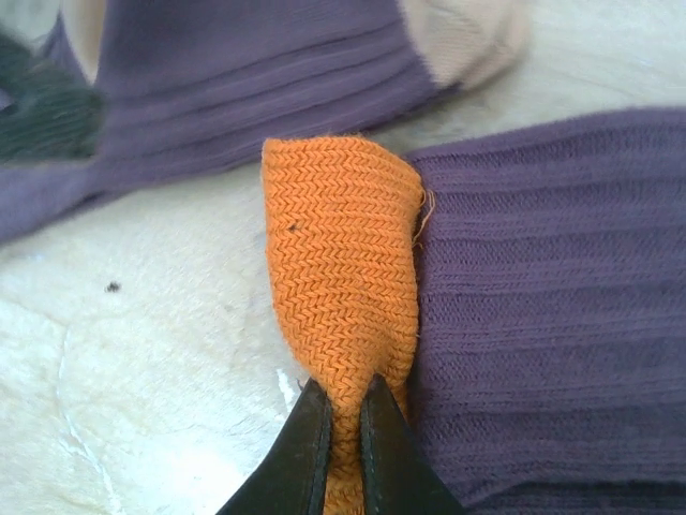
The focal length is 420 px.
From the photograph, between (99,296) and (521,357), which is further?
(99,296)

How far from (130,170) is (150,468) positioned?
3.68 inches

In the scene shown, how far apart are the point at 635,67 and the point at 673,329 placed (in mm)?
71

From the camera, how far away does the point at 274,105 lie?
129 mm

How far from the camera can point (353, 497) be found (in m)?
0.080

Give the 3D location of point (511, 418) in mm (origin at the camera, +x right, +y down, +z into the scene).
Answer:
(38, 36, 93)

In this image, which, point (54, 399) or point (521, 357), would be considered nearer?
point (521, 357)

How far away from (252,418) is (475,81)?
10.9 cm

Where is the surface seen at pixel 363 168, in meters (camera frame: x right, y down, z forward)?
(0.005, -0.019, 0.096)

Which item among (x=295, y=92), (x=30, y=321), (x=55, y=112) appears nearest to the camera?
(x=55, y=112)

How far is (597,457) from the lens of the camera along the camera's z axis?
0.086 m

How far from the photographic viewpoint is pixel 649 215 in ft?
0.318

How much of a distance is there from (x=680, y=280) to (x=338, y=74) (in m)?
0.100

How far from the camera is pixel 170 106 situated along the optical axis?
14.4 centimetres

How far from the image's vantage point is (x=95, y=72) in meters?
0.157

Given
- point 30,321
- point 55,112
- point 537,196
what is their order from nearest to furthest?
1. point 55,112
2. point 537,196
3. point 30,321

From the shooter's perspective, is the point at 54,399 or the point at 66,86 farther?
the point at 54,399

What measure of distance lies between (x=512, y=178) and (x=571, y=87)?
33mm

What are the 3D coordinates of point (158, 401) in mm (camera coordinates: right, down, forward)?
(-54, 44, 125)

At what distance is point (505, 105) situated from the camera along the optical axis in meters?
0.120

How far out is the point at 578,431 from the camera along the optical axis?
0.089m

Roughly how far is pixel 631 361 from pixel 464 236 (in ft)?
0.148

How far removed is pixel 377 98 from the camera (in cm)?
11.4
